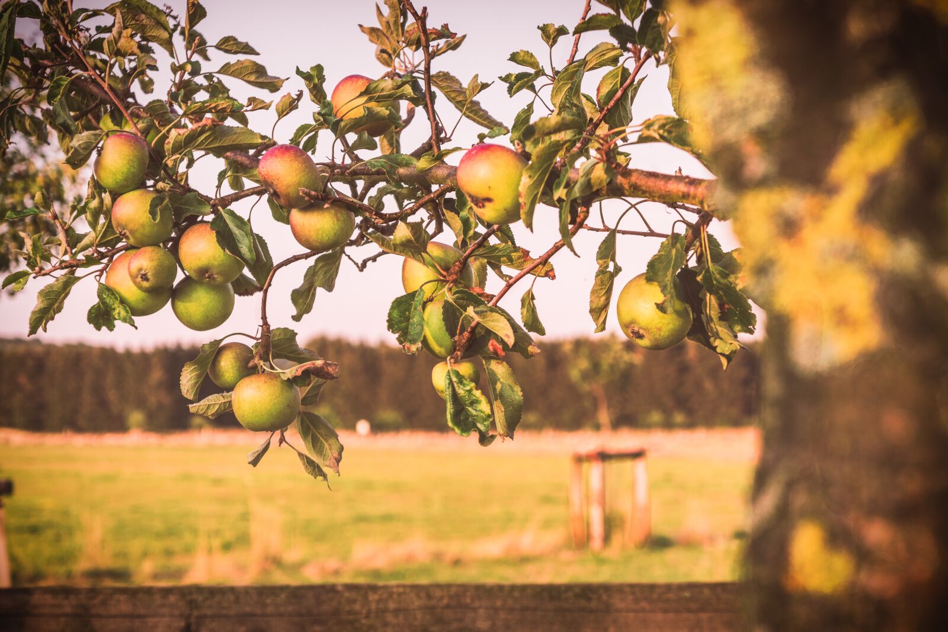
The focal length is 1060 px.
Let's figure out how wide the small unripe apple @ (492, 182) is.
about 0.07 meters

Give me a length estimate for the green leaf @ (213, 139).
about 0.10 meters

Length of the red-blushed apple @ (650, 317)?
about 0.07 meters

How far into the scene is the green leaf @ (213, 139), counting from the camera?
about 1.00 meters

